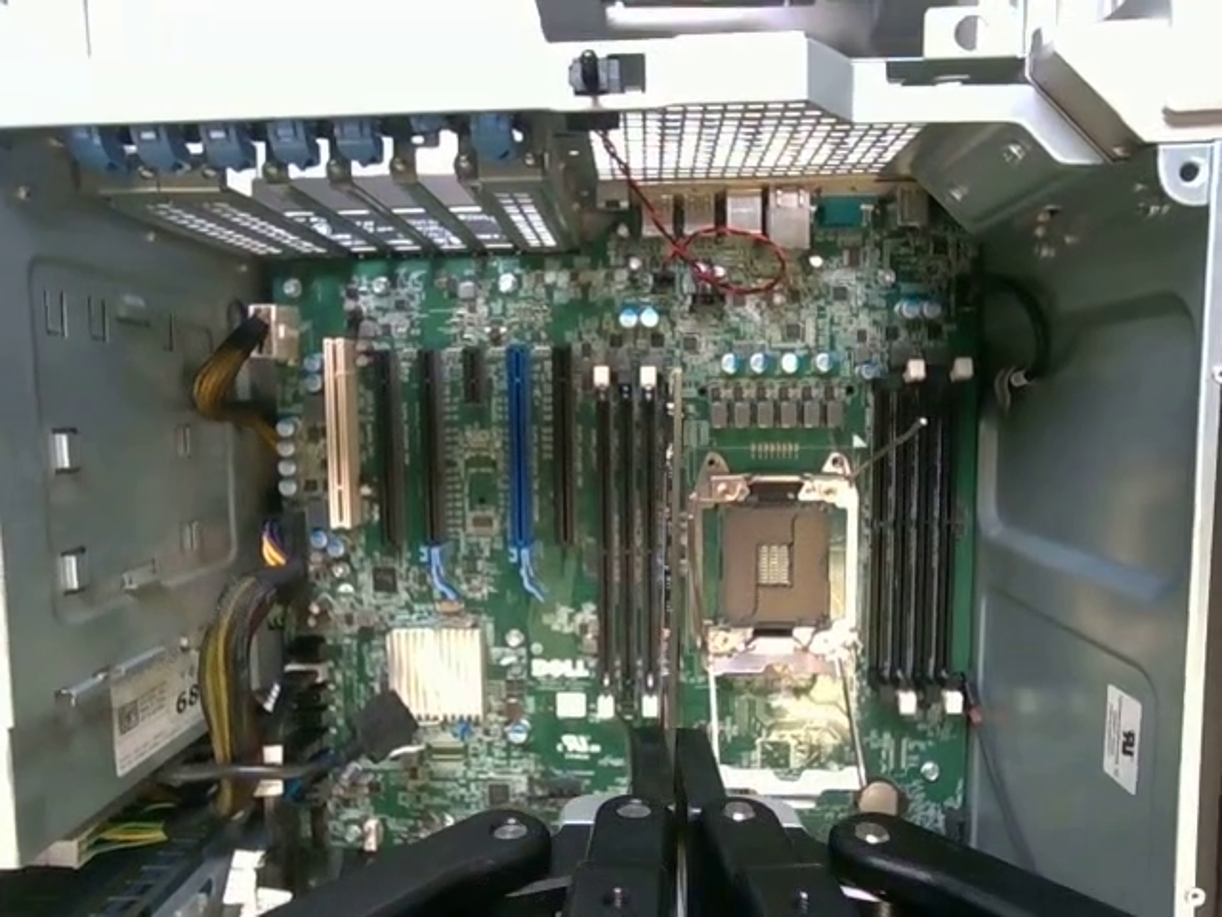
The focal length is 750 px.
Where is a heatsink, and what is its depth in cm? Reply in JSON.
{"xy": [434, 663], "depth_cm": 35.1}
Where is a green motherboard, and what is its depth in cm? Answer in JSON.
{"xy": [608, 511], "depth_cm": 34.9}
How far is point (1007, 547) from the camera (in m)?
0.318
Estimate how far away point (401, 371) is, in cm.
35.0
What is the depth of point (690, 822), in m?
0.106
